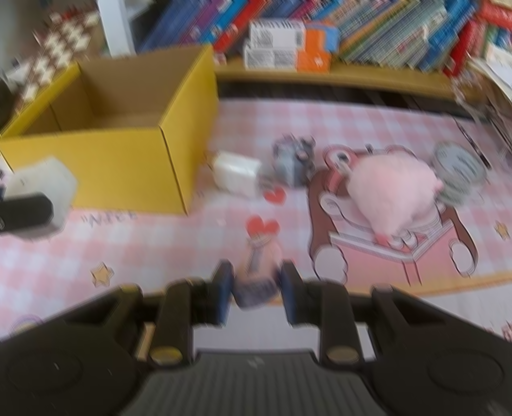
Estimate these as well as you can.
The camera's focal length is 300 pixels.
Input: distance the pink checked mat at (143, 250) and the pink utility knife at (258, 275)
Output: 21.3 centimetres
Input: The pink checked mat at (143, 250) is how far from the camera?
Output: 30.2 centimetres
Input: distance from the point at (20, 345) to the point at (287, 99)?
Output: 52.3 centimetres
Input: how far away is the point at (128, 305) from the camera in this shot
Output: 7.7 centimetres
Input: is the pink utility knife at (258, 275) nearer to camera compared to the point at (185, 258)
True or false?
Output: true
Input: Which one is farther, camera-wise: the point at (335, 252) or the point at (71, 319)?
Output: the point at (335, 252)
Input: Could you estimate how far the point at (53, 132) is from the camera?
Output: 36.6 centimetres
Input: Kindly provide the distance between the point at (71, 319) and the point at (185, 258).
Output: 23.2 centimetres
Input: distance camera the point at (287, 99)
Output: 50.7 centimetres
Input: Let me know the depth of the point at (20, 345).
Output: 4.8 centimetres
